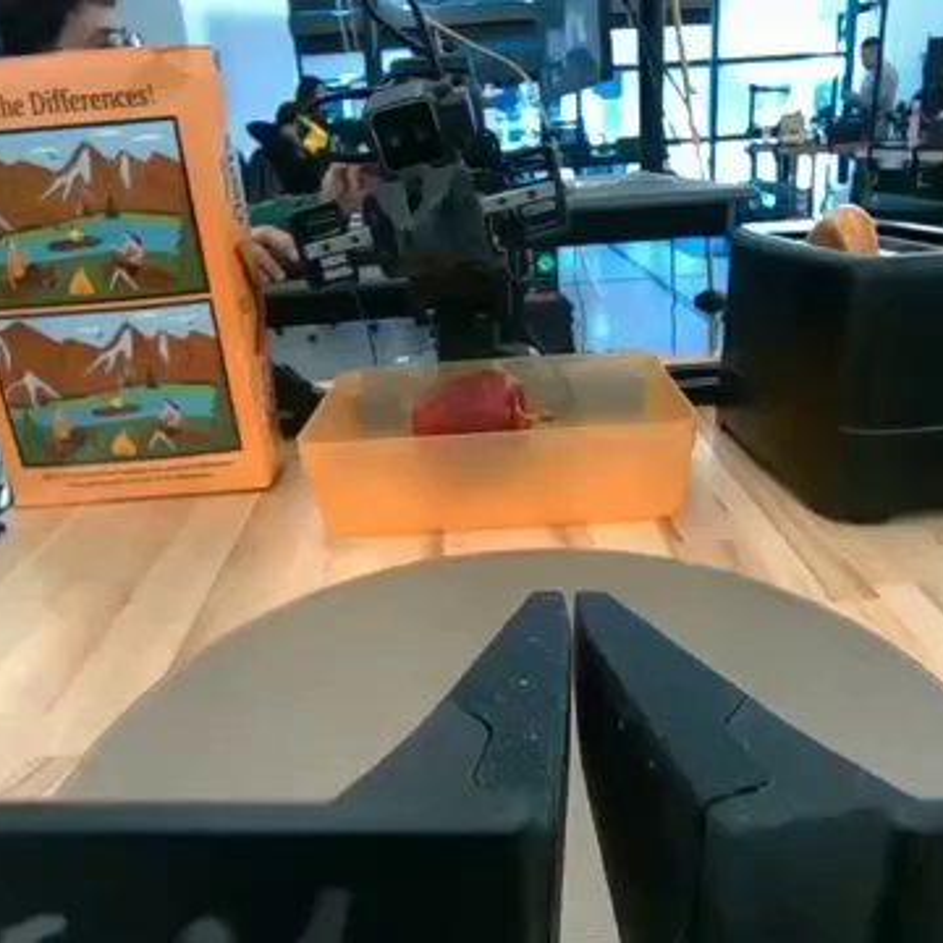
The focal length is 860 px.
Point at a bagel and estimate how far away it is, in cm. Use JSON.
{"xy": [850, 234], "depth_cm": 54.5}
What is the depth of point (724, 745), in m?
0.066
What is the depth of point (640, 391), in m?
0.690
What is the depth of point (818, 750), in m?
0.065
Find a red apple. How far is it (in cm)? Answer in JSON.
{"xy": [475, 407], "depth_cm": 62.6}
